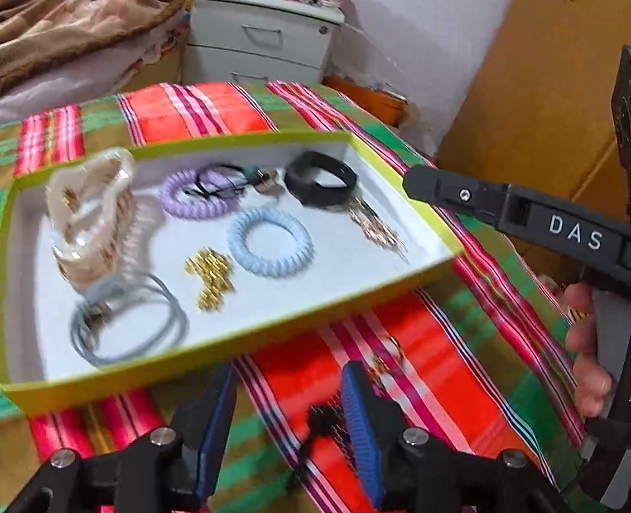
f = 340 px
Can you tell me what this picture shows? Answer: A shallow box of hair ties and gold-coloured accessories sits on a colourful striped cloth, with black gripper jaws in the foreground and a hand holding a device labelled DAS at the right.
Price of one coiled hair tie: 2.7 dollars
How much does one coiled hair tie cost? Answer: 2.7 dollars
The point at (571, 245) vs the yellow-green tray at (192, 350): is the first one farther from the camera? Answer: Nope
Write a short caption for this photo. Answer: Hair accessories in a shallow box on a striped cloth
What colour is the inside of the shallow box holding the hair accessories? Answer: The inside of the box is white.
